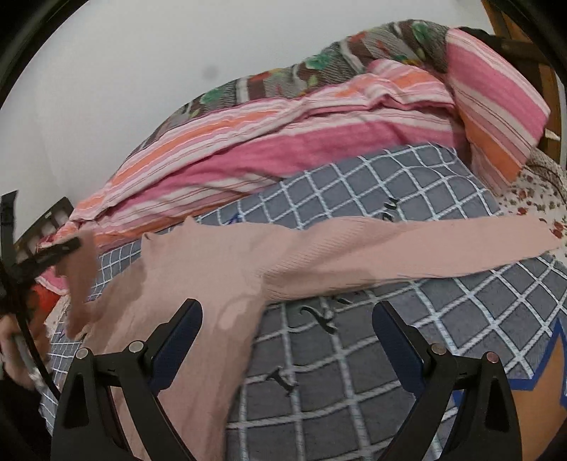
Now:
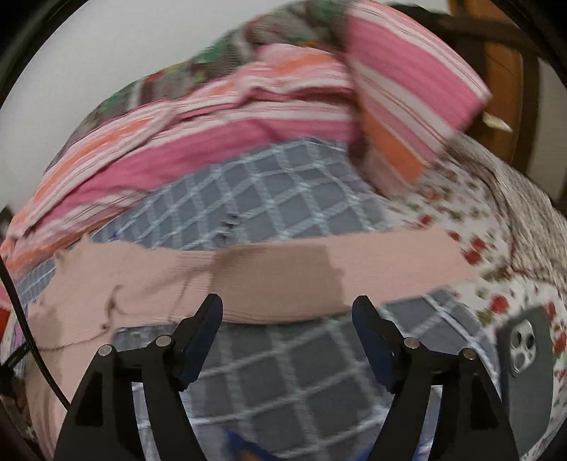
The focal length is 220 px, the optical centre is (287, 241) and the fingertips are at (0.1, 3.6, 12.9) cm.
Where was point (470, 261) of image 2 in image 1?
[557, 235]
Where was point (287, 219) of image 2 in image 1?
[434, 204]
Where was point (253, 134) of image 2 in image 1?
[387, 135]
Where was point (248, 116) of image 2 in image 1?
[380, 118]
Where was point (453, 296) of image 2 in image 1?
[553, 257]
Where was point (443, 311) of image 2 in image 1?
[551, 266]
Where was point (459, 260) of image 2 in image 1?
[550, 236]
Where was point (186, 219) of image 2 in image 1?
[338, 201]
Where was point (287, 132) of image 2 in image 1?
[412, 136]
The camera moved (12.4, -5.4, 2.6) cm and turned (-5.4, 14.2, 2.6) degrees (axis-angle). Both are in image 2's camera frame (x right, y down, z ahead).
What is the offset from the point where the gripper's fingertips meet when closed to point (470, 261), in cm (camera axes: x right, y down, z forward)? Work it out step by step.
Match in image 1: (557, 235)
Lens distortion: too large to triangulate
Estimated depth ≈ 15.6 cm
Right of the camera ≈ 17.6 cm
Down from the camera ≈ 1.8 cm
From the fingertips = (right, down, depth) - fingertips = (17.6, 1.8, 15.6) - (0.1, 3.6, 12.9) = (17.5, -1.8, 2.7) cm
Is that point where the fingertips would close? no
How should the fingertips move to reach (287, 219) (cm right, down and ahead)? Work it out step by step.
Match in image 1: (434, 204)
Lens distortion: too large to triangulate
Estimated depth ≈ 23.4 cm
Right of the camera = (x - centre x) × depth / focal length = (287 - 287) × 23.4 / 220 = 0.0 cm
Down from the camera = (y - centre y) × depth / focal length = (219 - 241) × 23.4 / 220 = -2.3 cm
From the fingertips = (right, down, depth) - fingertips = (0.0, -2.3, 23.4) - (0.1, 3.6, 12.9) = (-0.1, -5.9, 10.5) cm
Is that point where the fingertips would close? no
